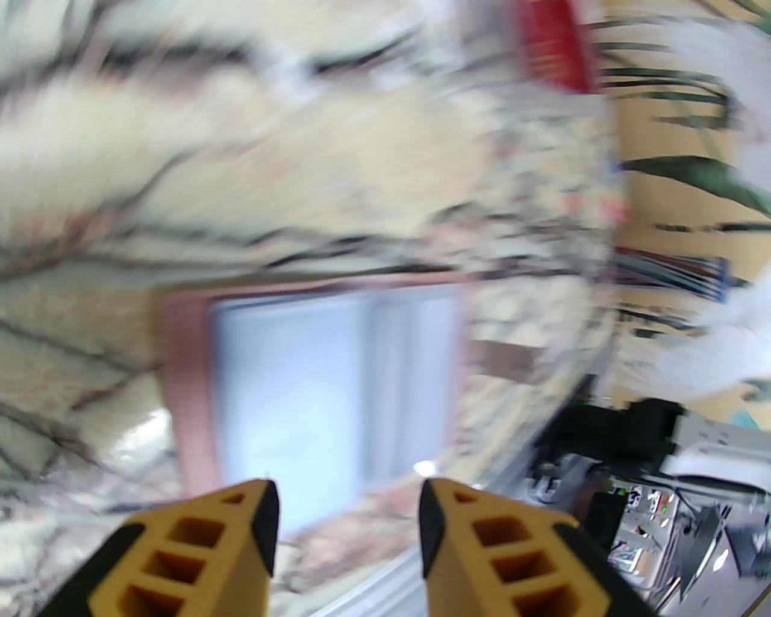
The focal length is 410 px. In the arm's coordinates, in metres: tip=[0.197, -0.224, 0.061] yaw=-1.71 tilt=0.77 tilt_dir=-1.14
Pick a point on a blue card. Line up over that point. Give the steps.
Blue card: at (289, 398)
Going straight down, the gripper lands at: (235, 421)
Offset right in the image ≈ 0.020 m
Offset up in the image ≈ 0.006 m
Image right, in the arm's axes = (cos(yaw), sin(yaw)) = (cos(-1.71), sin(-1.71)) = (-0.139, -0.990)
Image up, in the arm's axes = (-sin(yaw), cos(yaw)) = (0.990, -0.139)
Move = offset right * image right + offset up * image up = 0.020 * (-0.139, -0.990) + 0.006 * (0.990, -0.139) = (0.003, -0.021) m
Target = tip + move = (0.197, -0.224) + (0.003, -0.021) = (0.200, -0.245) m
Length of the move = sqrt(0.003^2 + (-0.021)^2) = 0.021 m
Lined up already (within 0.02 m)? 0.021 >= 0.02, so no
